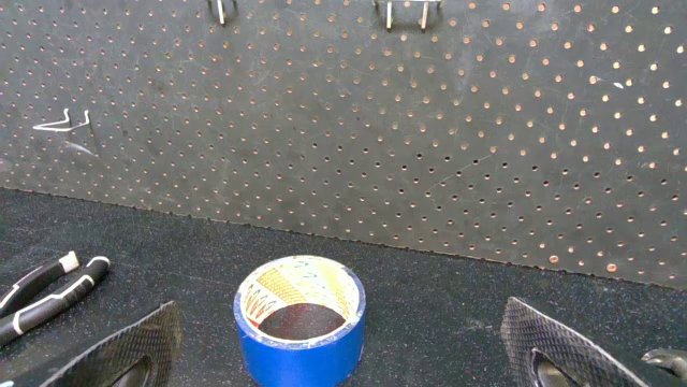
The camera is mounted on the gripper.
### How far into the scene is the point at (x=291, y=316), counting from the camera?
295 millimeters.

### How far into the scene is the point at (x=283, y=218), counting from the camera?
395 millimeters.

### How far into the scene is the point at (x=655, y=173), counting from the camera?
293 millimeters.

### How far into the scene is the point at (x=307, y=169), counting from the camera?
364 millimeters.

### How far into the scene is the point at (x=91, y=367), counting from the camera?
65 millimeters.

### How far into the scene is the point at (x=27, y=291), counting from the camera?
300 millimeters.

